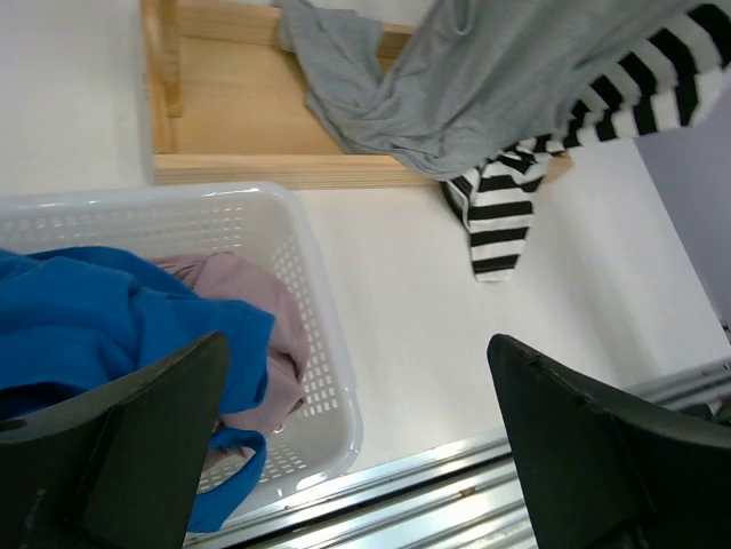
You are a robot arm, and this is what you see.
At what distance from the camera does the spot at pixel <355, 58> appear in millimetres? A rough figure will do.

597 mm

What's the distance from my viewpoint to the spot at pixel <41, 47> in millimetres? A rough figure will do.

492 mm

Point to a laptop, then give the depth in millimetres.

no laptop in this image

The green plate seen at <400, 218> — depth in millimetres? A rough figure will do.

not found

